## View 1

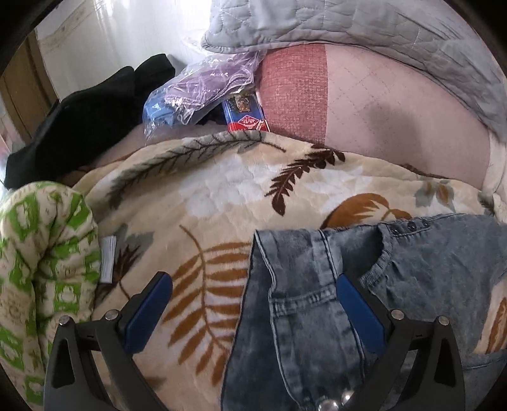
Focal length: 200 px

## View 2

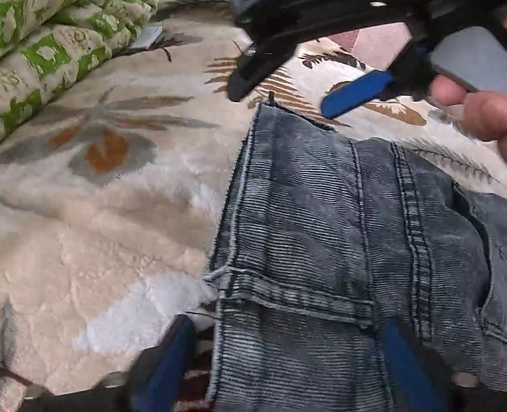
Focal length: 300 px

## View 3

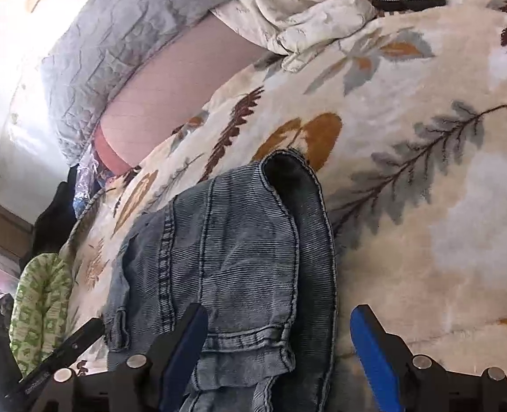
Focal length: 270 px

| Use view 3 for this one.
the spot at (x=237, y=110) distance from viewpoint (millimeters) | 418 |
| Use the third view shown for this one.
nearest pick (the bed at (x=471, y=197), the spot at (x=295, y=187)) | bed at (x=471, y=197) |
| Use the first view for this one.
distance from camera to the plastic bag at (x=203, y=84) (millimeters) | 250 |
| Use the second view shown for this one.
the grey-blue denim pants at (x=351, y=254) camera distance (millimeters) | 133 |
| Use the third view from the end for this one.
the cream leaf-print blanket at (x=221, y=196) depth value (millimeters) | 227 |
